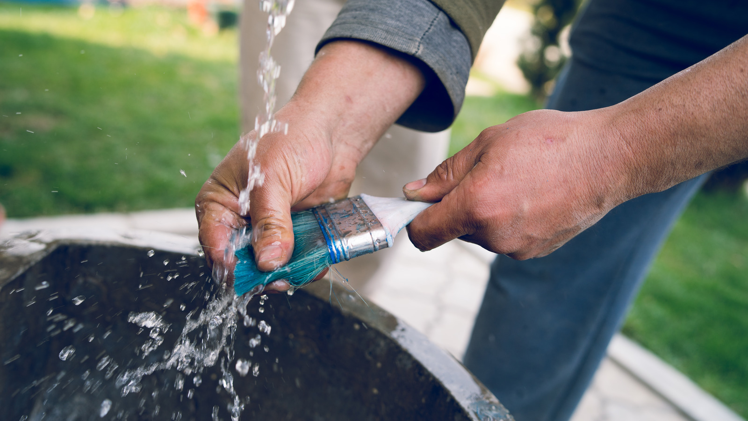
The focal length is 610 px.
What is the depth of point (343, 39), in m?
0.45
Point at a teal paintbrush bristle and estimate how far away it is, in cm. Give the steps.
Pixel: (298, 263)
Edges: (234, 286), (324, 239)
Span in pixels = sqrt((324 - 234)^2 + (286 - 239)^2) = 102 px
Real span ≈ 6.2 cm
Distance from the camera = focal length * real span / span in pixels = 610 * 6.2 / 102 = 37.1 cm
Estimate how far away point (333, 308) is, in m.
0.40
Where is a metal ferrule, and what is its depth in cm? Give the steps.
Pixel: (350, 229)
Edges: (316, 207), (385, 247)
Span in pixels = sqrt((385 - 316)^2 + (247 - 207)^2) = 80 px
Real span ≈ 4.9 cm
Distance from the camera = focal length * real span / span in pixels = 610 * 4.9 / 80 = 37.4 cm
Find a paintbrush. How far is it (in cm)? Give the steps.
Pixel: (331, 238)
Edges: (234, 281), (430, 203)
Span in pixels = sqrt((430 - 234)^2 + (281 - 203)^2) = 211 px
Real span ≈ 13.0 cm
Distance from the camera = focal length * real span / span in pixels = 610 * 13.0 / 211 = 37.6 cm
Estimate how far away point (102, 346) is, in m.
0.42
